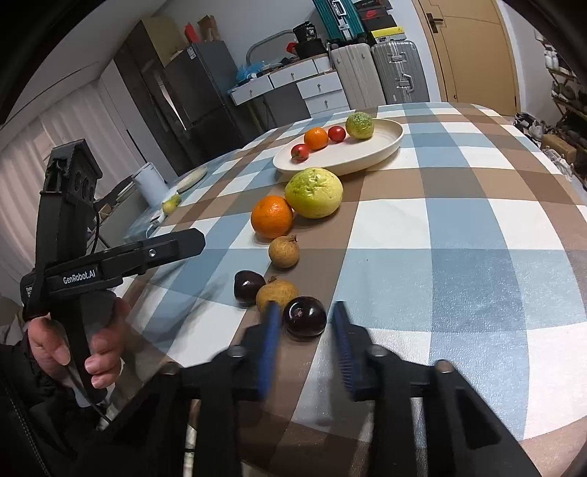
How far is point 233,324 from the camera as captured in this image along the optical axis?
16.4cm

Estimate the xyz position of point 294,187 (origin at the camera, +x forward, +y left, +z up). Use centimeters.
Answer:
(19.2, 0.8, 5.9)

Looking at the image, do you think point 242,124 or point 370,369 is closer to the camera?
point 370,369

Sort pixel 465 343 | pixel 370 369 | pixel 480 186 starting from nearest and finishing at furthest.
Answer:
pixel 370 369
pixel 465 343
pixel 480 186

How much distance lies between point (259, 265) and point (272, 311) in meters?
0.089

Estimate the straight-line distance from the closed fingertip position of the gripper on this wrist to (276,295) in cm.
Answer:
2.3

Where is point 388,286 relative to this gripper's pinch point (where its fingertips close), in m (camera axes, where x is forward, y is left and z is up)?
(0.010, -0.054, 0.016)

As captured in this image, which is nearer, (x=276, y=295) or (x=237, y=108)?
(x=276, y=295)

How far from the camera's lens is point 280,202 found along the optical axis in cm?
20.2

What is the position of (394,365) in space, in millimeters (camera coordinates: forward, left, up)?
(69, -32, -40)

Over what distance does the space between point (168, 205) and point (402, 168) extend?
0.766 meters

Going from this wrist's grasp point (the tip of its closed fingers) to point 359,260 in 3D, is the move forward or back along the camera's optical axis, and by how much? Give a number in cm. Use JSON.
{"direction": "forward", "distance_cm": 3.4}

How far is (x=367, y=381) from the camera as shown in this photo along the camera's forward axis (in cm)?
6.7

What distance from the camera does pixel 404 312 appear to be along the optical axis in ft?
0.403

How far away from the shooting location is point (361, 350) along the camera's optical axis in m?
0.083

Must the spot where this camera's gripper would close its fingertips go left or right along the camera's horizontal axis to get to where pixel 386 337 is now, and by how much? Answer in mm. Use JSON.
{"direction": "right", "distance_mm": 46}

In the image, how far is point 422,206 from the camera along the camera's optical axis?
17.7cm

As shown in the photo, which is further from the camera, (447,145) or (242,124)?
(242,124)

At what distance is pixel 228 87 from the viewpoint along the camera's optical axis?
1.658 metres

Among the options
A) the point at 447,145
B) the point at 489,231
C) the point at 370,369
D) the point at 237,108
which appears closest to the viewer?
the point at 370,369

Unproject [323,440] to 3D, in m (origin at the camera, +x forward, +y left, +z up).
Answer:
(0.085, -0.010, -0.095)

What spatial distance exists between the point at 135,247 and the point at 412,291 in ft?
0.582

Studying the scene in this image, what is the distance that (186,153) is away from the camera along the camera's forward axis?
2326mm

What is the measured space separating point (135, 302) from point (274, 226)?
229 mm

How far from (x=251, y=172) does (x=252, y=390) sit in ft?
1.311

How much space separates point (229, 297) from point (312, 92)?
1.849 metres

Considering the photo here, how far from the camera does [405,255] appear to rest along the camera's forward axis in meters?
0.151
